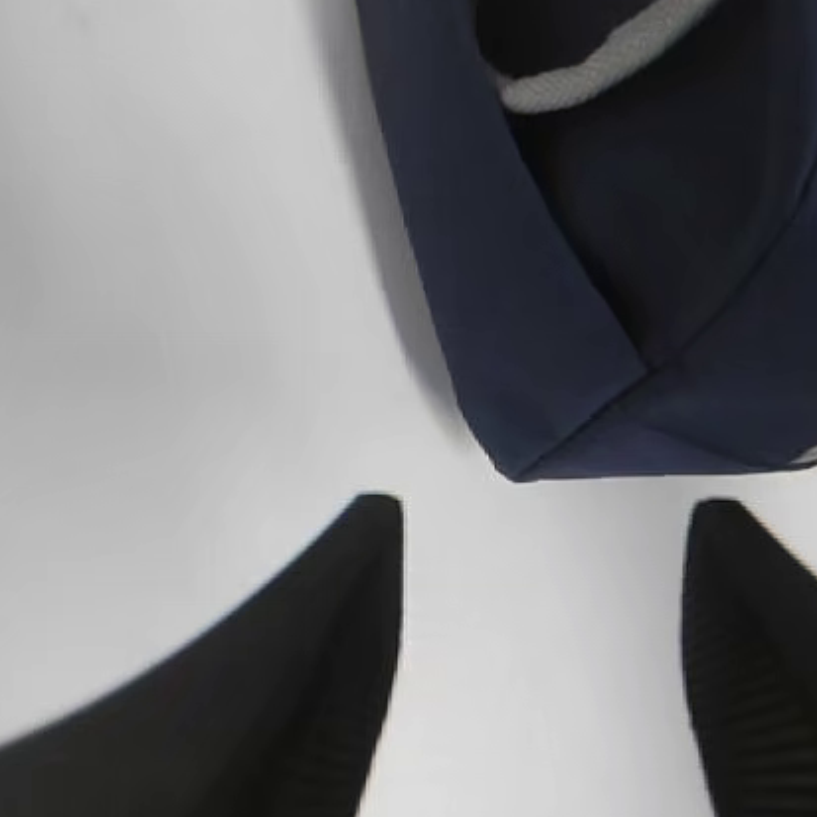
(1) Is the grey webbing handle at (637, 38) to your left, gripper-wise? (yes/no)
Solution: No.
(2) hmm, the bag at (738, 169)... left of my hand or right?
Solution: Right.
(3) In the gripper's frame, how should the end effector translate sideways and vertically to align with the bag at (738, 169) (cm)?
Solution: Right by 3.8 cm and up by 3.7 cm.
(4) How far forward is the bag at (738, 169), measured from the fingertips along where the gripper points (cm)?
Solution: 9.7 cm.
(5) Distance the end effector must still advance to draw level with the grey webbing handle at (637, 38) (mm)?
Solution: 126 mm.
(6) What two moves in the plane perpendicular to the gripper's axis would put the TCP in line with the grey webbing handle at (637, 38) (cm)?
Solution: Right by 1.9 cm and up by 6.0 cm.
